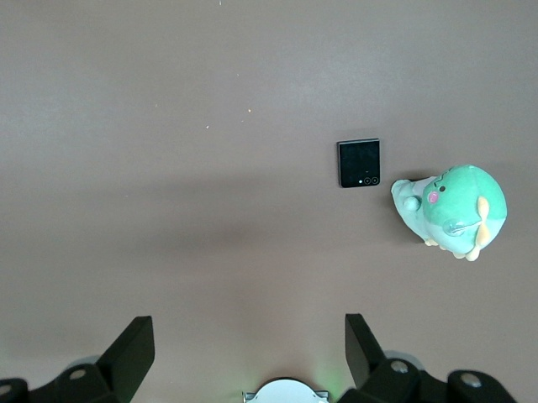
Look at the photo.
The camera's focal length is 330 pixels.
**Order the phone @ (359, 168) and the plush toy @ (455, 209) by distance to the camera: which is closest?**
The plush toy.

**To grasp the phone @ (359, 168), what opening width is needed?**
7.1 centimeters.

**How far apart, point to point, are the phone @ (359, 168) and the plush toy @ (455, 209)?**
18.8 centimeters.

